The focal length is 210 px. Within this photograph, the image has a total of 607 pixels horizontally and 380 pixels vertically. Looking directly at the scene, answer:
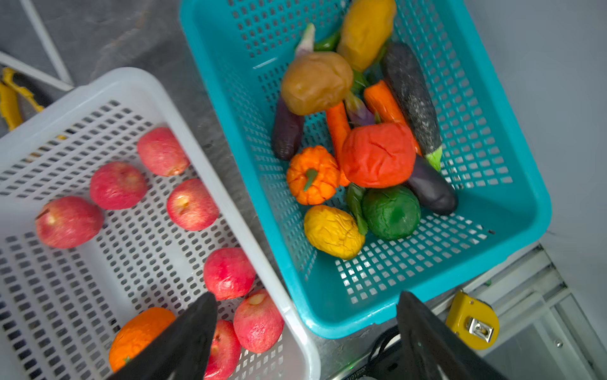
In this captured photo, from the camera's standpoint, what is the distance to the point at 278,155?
0.271 m

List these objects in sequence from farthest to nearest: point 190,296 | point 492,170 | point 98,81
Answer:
point 190,296 → point 492,170 → point 98,81

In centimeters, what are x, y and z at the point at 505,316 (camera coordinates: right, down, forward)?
(28.3, 17.9, 30.3)

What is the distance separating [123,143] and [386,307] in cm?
34.4

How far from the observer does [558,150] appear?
8.34 inches

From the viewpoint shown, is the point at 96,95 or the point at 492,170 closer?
the point at 96,95

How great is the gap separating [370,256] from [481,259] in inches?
4.31

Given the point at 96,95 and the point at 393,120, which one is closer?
the point at 96,95

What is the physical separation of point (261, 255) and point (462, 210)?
0.249 m

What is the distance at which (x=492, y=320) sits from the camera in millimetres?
281

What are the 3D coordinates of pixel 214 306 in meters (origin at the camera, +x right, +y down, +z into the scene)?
(-0.042, 0.053, 0.097)

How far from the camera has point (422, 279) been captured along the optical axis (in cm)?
20.5

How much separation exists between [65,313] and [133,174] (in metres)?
0.165

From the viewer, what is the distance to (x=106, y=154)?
0.260 metres

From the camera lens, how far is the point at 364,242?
0.298 m

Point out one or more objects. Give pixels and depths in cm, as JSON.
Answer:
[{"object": "small orange pumpkin", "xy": [312, 174], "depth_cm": 24.9}, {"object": "teal basket", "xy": [512, 138], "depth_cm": 21.0}, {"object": "red-orange crinkled fruit", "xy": [378, 154], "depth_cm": 20.5}, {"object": "aubergine", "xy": [430, 189], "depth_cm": 25.8}]

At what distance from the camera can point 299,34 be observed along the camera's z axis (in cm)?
29.6

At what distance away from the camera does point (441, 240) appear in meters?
0.243
